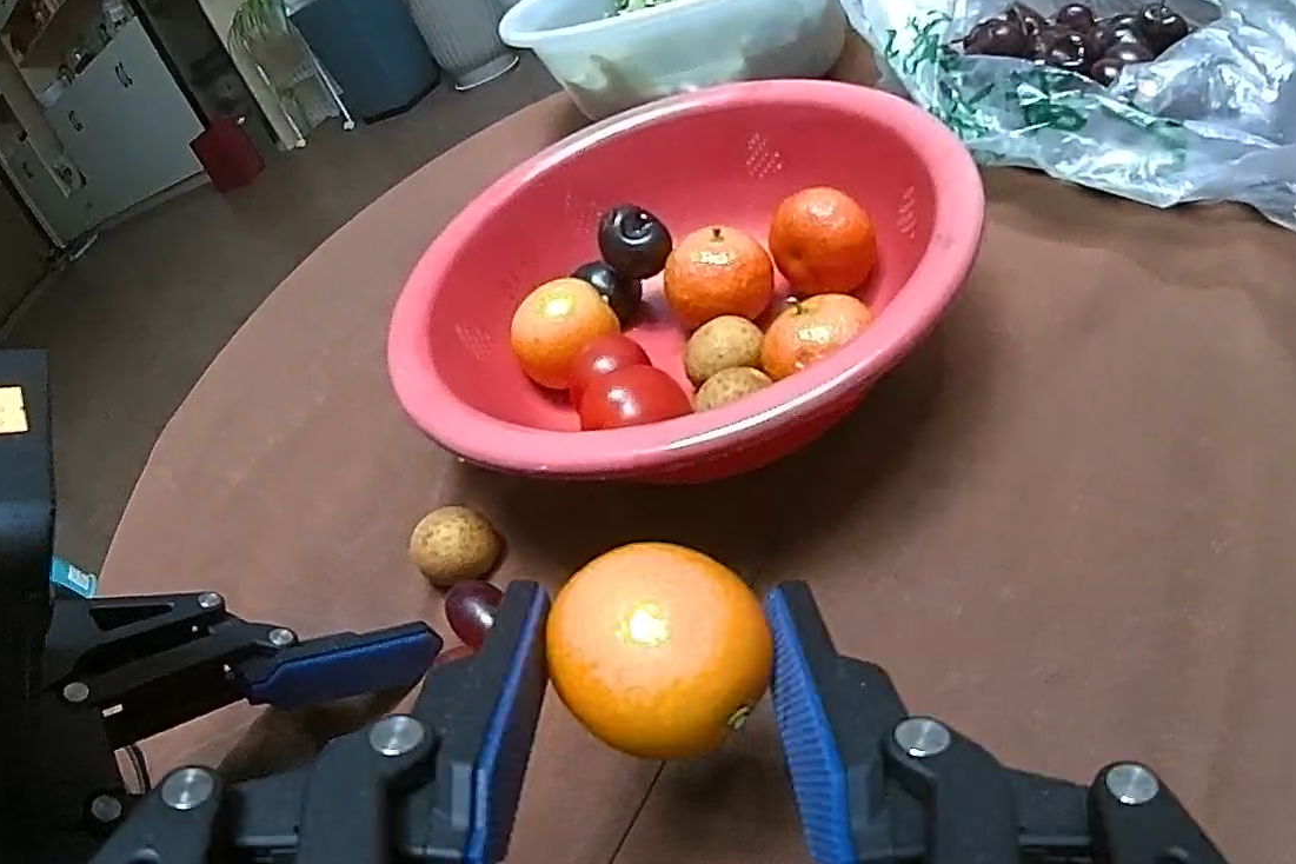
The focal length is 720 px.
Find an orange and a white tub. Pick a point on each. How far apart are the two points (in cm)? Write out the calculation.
Orange: at (655, 635), depth ≈ 10.1 cm
White tub: at (779, 24), depth ≈ 32.8 cm
Offset in the image plane ≈ 24.3 cm
Depth offset = 32.8 - 10.1 = 22.7 cm
Straight-line distance = √(offset in the image plane² + depth offset²) = √(24.3² + 22.7²) = 33.3 cm
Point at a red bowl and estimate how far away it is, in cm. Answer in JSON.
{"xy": [700, 157], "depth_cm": 28.4}
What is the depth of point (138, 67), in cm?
249.4
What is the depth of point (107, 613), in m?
0.157
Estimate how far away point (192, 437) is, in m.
0.353
